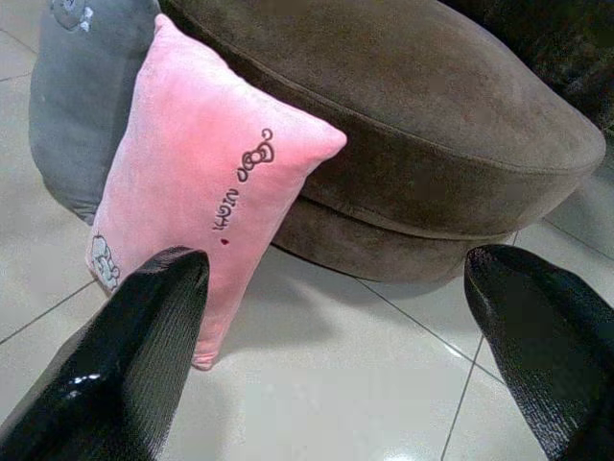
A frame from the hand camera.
Operator: Can you tell how far point (154, 194) is from the camera?
Robot: Around 47 cm
Operator: What is the distance between point (206, 167) and point (320, 430), measured point to point?
Robot: Around 40 cm
Operator: How far is point (72, 302) from where the picture was taken?
Robot: Around 60 cm
Operator: Find out if point (181, 373) is farther than 4 cm from the camera
Robot: Yes
Operator: Which one's nearer, point (288, 95) or point (320, 430)?
Robot: Point (288, 95)
